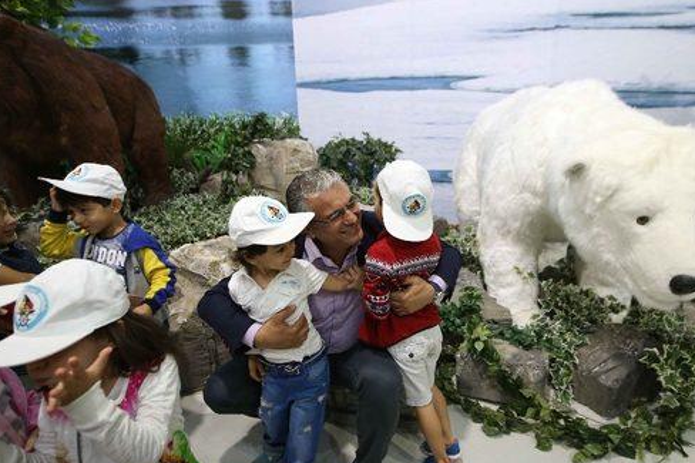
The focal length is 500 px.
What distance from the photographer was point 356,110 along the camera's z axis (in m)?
4.69

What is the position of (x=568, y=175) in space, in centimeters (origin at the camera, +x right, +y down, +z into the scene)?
(99, -25, 219)

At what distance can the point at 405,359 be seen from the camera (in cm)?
186

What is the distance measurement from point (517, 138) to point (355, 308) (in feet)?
4.47

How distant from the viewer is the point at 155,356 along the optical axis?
129 centimetres

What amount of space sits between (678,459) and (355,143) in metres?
3.17

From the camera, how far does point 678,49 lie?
3.86m

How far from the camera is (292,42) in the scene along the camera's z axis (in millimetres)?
4519

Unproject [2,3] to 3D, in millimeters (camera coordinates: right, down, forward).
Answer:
(-2555, -1694, 3933)

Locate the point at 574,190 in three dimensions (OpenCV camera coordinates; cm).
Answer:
(101, -18, 218)

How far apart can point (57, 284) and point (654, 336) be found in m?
2.54

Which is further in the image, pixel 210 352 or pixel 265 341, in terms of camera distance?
pixel 210 352

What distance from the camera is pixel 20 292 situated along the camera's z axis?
1.12 m

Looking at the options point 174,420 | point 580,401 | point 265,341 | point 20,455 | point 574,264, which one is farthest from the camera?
point 574,264

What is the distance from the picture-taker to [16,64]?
317 cm

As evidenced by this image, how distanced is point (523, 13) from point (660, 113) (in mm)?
1445

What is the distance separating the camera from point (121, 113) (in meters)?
3.70

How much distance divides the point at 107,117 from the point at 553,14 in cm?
344

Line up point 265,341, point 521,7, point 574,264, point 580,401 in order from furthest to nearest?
point 521,7 → point 574,264 → point 580,401 → point 265,341

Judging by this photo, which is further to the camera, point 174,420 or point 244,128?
point 244,128

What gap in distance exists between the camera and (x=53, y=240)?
86.9 inches

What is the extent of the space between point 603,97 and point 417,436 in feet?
6.47

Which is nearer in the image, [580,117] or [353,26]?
[580,117]
